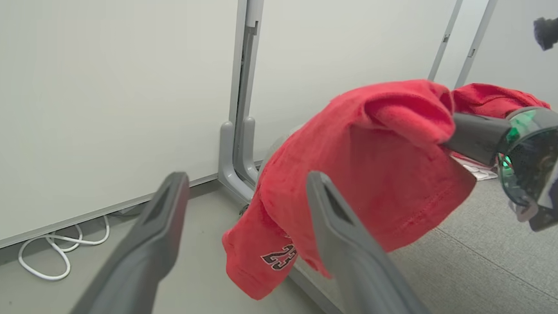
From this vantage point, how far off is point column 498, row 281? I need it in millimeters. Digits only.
363
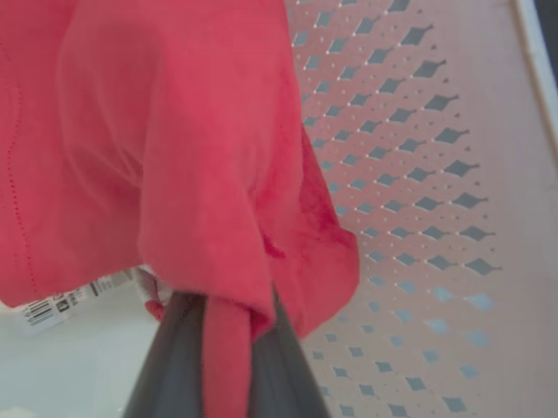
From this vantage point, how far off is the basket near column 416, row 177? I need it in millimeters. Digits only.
139
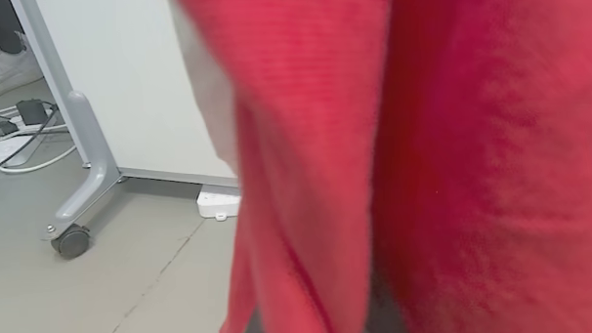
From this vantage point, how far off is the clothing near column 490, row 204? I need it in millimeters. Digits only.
74
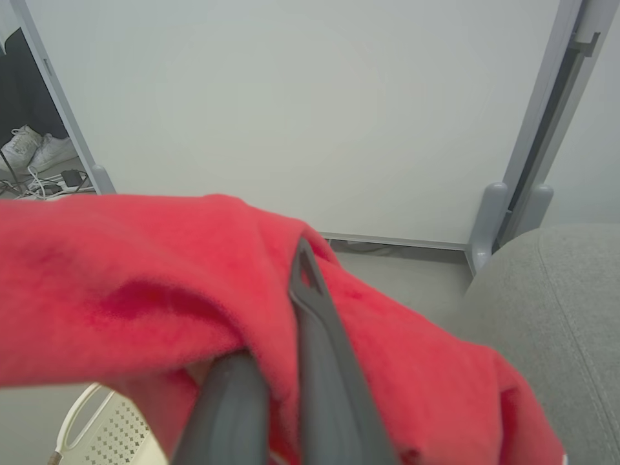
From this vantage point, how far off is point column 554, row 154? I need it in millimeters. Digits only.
595
